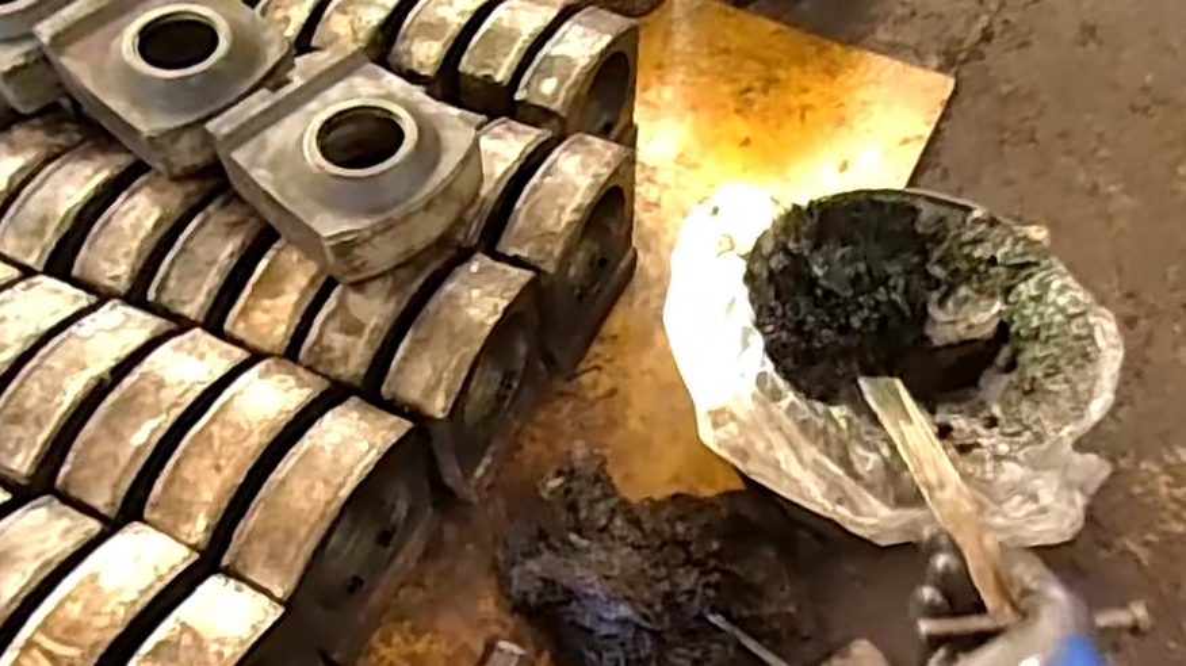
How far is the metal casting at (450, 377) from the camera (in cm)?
84.9
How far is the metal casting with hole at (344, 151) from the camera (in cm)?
83.1
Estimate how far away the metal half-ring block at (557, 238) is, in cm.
93.8
